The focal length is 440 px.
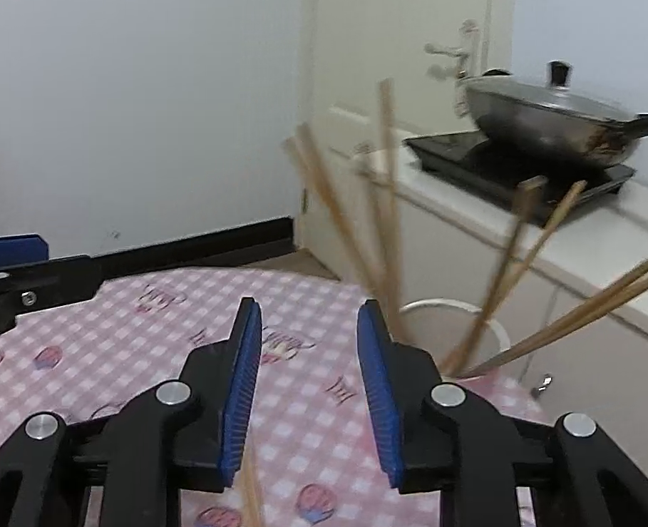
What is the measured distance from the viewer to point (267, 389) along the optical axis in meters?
0.36

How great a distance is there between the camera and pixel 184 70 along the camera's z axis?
4.731 feet

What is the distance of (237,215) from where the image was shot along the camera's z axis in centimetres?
185.2

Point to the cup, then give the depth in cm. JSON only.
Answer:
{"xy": [443, 327], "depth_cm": 30.1}

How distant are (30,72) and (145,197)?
66.2 centimetres

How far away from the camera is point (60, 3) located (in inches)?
43.04

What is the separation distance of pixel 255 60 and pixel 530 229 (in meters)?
1.39

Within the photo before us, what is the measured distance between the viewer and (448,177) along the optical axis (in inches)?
24.18

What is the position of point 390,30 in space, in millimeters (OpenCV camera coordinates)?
(207, -692, 1182)

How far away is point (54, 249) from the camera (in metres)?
1.50

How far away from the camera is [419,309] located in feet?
0.97

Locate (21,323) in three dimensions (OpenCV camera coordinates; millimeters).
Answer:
(-315, 74, 383)

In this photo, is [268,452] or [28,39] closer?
[268,452]

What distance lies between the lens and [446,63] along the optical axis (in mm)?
1043

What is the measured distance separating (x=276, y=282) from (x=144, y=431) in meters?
0.43

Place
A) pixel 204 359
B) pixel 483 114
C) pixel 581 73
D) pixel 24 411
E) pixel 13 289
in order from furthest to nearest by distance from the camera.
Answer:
1. pixel 581 73
2. pixel 483 114
3. pixel 24 411
4. pixel 13 289
5. pixel 204 359

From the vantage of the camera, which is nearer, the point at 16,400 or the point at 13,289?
the point at 13,289

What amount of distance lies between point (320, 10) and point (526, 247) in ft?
4.46
